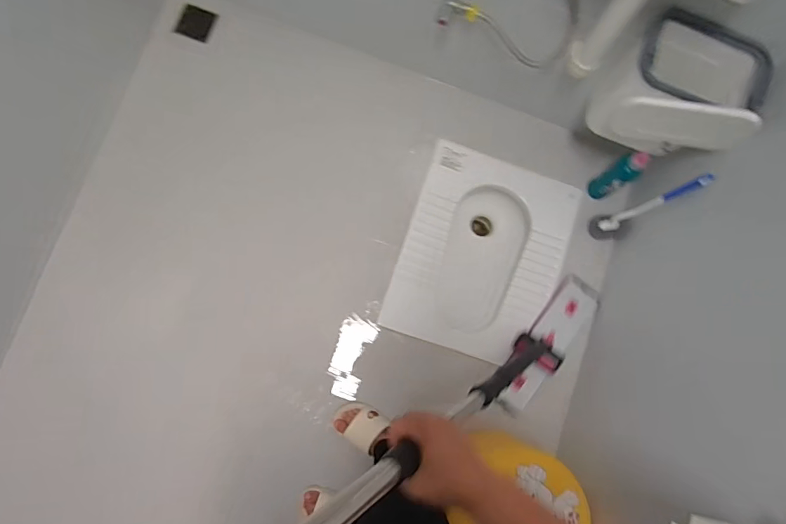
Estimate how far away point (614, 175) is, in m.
1.132
